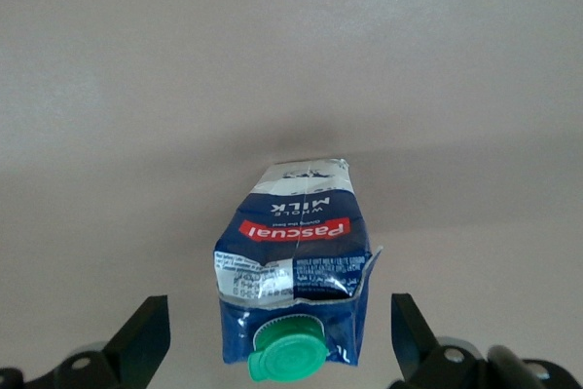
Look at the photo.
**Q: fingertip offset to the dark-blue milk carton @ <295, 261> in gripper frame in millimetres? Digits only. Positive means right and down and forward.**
7, -18, -1

